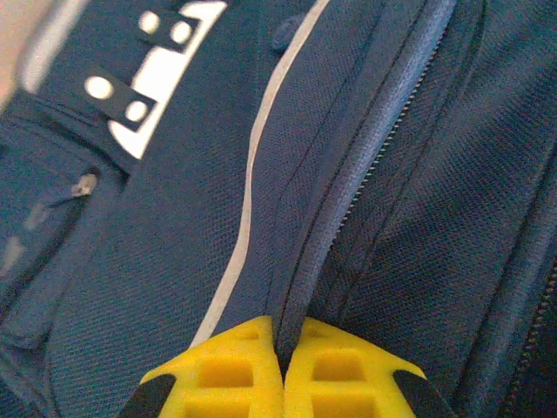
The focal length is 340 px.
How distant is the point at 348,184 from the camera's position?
73 mm

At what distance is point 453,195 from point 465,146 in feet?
0.047

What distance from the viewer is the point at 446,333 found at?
87 millimetres

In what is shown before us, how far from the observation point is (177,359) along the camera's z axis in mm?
69

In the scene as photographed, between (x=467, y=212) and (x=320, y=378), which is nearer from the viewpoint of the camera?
(x=320, y=378)

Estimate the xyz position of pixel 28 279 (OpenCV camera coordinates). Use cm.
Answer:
(-16.8, 4.7, 22.8)

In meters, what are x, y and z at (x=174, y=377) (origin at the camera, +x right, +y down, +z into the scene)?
(-0.019, 0.031, 0.062)

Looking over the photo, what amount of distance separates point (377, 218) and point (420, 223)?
1.3cm

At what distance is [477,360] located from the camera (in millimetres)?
83

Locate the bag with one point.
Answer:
(166, 252)

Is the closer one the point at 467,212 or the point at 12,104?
the point at 467,212

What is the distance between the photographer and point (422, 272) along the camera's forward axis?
0.094 metres

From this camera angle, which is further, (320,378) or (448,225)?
(448,225)

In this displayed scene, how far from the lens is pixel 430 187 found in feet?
0.308

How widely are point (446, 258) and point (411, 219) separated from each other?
0.56 inches

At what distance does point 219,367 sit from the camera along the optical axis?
70mm

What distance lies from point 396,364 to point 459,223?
0.156 ft

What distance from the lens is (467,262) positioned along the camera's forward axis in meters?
0.091
